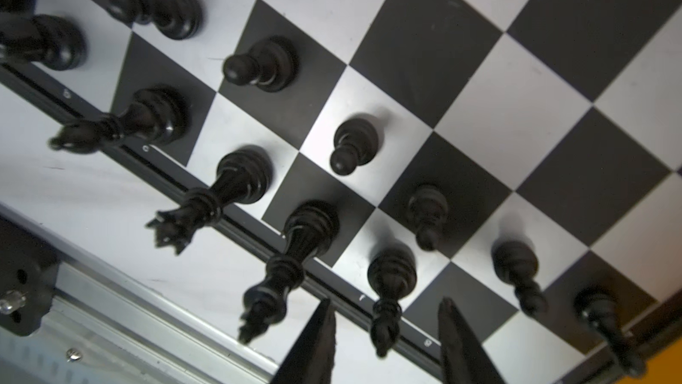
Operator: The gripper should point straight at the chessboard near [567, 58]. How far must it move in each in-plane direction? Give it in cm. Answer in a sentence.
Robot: The gripper is lined up with the chessboard near [567, 58] once it moves 5.8 cm right and 7.1 cm up.
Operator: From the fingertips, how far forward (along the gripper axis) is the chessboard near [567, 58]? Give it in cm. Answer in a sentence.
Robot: The remaining forward travel before the fingers are even with the chessboard near [567, 58] is 2.9 cm.
